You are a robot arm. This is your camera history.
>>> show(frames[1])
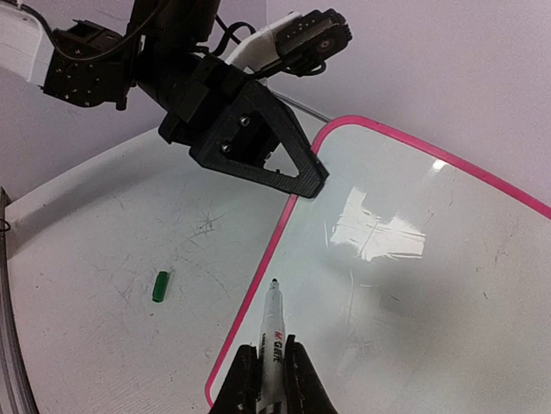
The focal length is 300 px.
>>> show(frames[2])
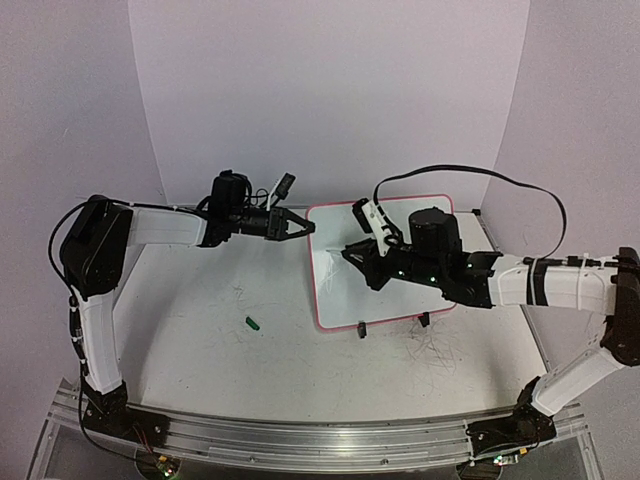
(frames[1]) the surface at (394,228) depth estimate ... 15.5 centimeters
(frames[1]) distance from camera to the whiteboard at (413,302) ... 15.0 centimeters
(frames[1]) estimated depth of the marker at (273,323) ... 10.1 centimeters
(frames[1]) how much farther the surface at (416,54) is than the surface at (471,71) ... 6.5 centimeters
